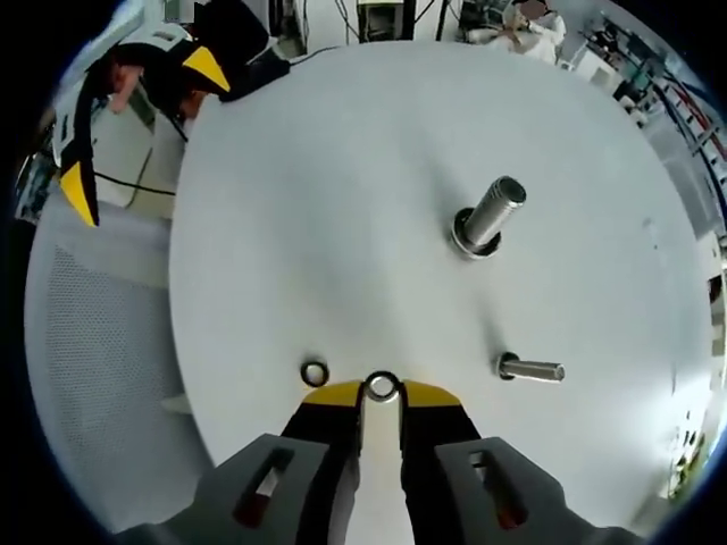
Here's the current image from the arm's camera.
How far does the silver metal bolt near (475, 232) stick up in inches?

2.6 inches.

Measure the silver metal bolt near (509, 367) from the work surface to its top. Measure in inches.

2.4 inches.

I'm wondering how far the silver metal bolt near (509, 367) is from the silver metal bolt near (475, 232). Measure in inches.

3.4 inches.

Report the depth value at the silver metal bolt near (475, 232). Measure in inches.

5.2 inches.

